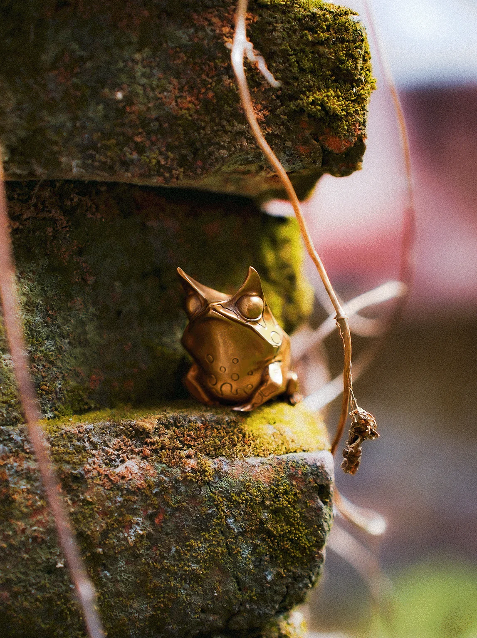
The distance separating the dried curled leaf near [358, 438] and the brass frog figurine near [236, 347] is roughly 0.054 meters.
The distance separating the surface at [299, 299] and the surface at [325, 60] is roughly 0.110 meters.
The distance separating the surface at [109, 302] and the surface at [164, 178] is roughly 0.054 meters.
In camera coordinates, the dried curled leaf has a depth of 0.182 meters.
The photo places the brass frog figurine at a depth of 0.206 meters.
Comparing the surface at [299, 299] with the surface at [164, 178], the object at greater depth is the surface at [299, 299].
